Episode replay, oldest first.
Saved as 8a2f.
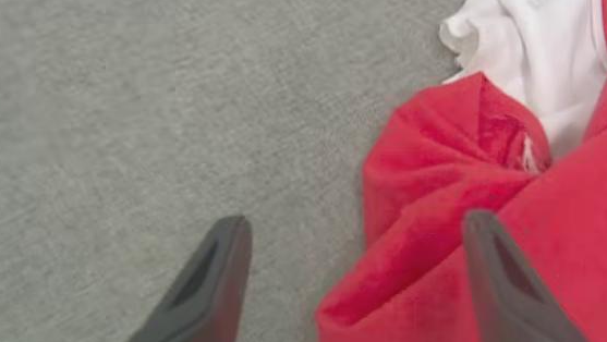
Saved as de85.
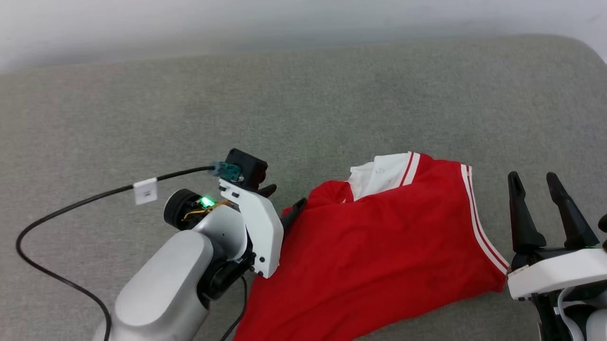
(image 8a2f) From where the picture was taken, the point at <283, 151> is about 18.0 centimeters away.
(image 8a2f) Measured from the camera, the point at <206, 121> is 18.3 centimeters away.
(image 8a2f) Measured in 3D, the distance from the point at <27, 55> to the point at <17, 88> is 1.3 centimeters.
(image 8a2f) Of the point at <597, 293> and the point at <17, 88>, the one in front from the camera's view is the point at <597, 293>.
